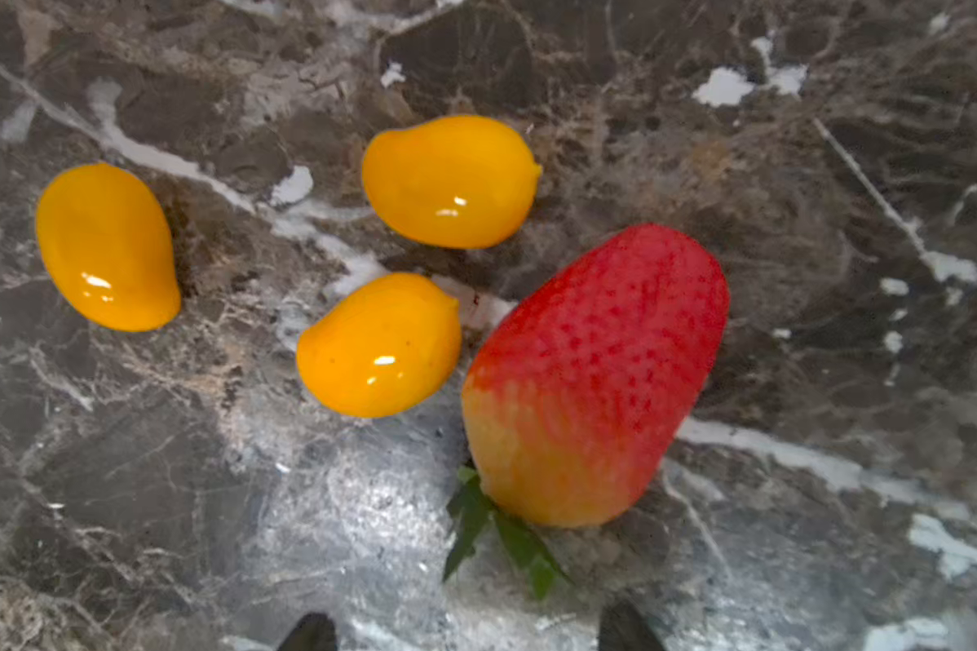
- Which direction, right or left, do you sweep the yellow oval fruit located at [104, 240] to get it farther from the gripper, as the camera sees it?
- left
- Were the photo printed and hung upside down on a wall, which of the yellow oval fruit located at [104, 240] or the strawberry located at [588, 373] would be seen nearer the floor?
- the yellow oval fruit
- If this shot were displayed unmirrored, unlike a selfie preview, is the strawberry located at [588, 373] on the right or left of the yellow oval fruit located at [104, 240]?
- right
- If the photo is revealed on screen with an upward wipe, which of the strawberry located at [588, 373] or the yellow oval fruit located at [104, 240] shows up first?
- the strawberry
